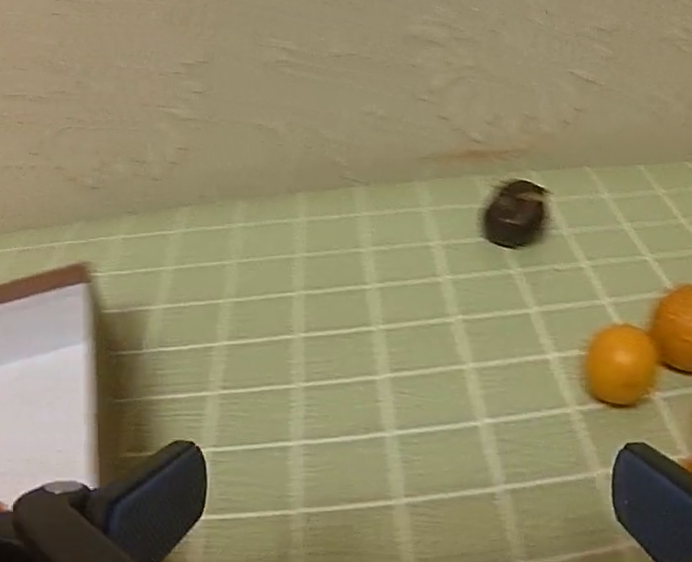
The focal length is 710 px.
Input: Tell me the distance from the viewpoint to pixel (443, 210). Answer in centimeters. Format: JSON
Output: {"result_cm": 41.7}
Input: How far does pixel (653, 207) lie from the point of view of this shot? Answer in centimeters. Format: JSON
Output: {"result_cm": 40.1}
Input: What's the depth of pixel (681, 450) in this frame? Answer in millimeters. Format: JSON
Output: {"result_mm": 248}
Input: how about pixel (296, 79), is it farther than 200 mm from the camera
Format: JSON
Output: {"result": true}
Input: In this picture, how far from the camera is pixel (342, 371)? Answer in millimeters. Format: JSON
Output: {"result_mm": 310}
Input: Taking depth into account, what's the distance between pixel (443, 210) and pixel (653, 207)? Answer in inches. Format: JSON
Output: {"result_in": 5.1}
